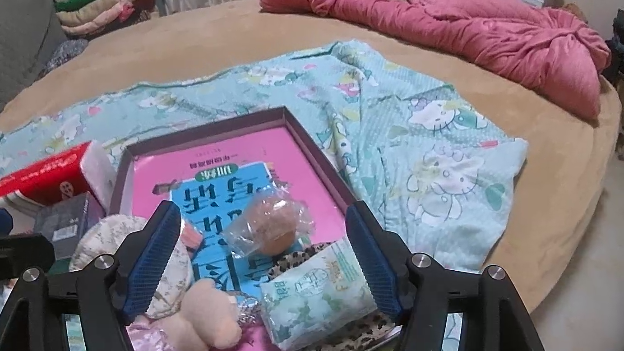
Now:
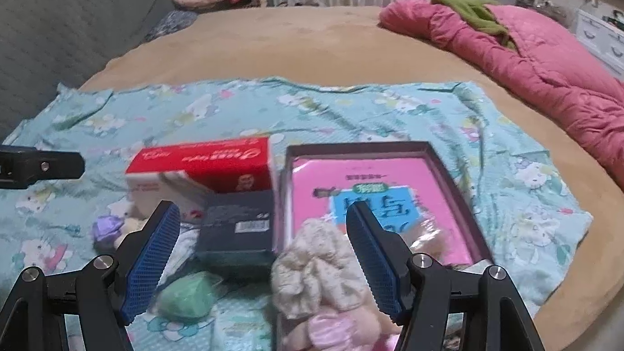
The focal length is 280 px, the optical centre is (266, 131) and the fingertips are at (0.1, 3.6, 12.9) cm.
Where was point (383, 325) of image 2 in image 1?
[203, 335]
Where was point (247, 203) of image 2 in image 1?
[64, 210]
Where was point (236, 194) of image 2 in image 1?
[59, 204]
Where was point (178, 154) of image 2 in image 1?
[20, 176]
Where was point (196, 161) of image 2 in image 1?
[29, 178]
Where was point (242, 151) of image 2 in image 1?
[64, 159]
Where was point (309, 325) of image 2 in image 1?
[129, 337]
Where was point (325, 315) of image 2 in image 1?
[137, 324]
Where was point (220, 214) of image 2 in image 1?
[45, 225]
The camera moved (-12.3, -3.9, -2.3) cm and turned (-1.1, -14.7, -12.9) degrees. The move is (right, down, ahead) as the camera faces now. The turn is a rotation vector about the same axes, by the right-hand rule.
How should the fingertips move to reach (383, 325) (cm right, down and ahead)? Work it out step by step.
Same point in image 1: (203, 335)
Lens distortion: too large to triangulate
Estimated depth ≈ 16.9 cm
Right of the camera ≈ 9.4 cm
Down from the camera ≈ 15.5 cm
From the fingertips = (right, down, depth) − fingertips = (9.4, 15.5, 16.9) − (0.1, 3.6, 12.9) = (9.3, 11.9, 4.0) cm
Is that point where the fingertips would close? no
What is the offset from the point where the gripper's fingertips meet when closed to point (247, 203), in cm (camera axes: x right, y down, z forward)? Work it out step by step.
Same point in image 1: (64, 210)
Lens distortion: too large to triangulate
Estimated depth ≈ 27.0 cm
Right of the camera ≈ -1.8 cm
Down from the camera ≈ 7.2 cm
From the fingertips = (right, down, depth) − fingertips = (-1.8, 7.2, 27.0) − (0.1, 3.6, 12.9) = (-1.9, 3.6, 14.1) cm
Is that point where the fingertips would close? no
